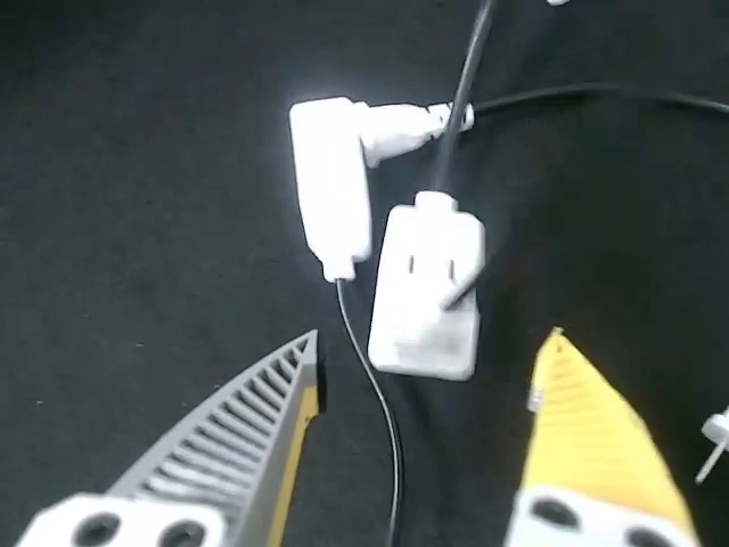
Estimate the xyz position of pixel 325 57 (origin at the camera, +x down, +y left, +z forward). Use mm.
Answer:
(-78, 10, 195)

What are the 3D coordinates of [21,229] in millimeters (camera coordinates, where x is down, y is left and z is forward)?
(-15, 129, 202)

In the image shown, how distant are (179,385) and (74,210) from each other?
81mm

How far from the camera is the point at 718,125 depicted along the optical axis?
6.57 inches

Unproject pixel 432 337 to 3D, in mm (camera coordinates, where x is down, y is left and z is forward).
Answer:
(19, -21, 137)

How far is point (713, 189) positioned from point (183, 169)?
0.180 m

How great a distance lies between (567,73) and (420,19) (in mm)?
56

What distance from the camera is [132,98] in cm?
20.6

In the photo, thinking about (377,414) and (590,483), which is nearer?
(590,483)

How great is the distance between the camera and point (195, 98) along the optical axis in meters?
0.201

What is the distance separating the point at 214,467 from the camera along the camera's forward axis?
85 millimetres

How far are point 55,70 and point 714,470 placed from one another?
0.275 metres

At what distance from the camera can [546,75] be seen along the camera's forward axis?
179 millimetres

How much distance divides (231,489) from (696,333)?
14.4 centimetres

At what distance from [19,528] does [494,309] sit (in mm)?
177

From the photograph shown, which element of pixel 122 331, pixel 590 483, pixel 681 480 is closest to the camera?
pixel 590 483

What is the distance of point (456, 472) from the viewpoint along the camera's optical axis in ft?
0.521

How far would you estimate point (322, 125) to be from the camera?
158 millimetres

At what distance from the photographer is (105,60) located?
0.212 m

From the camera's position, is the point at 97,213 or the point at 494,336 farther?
the point at 97,213

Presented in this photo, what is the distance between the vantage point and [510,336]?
0.164 m

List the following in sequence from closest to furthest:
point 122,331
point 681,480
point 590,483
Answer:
point 590,483
point 681,480
point 122,331
